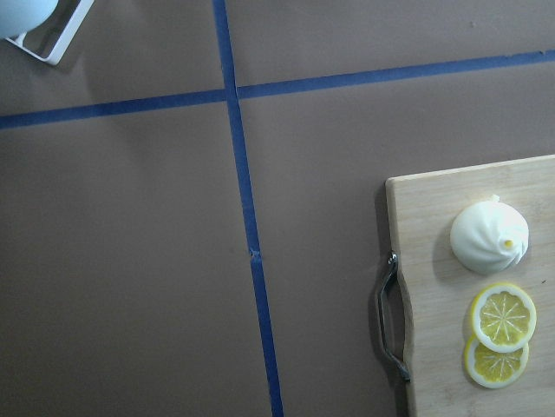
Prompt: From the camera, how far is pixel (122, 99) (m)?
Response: 0.317

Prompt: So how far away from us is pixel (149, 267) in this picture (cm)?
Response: 33.1

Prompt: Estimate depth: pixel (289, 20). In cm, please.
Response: 32.1

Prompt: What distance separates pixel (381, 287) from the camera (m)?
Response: 0.343

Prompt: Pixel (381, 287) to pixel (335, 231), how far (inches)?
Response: 2.4

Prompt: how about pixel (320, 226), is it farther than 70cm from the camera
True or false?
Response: False.

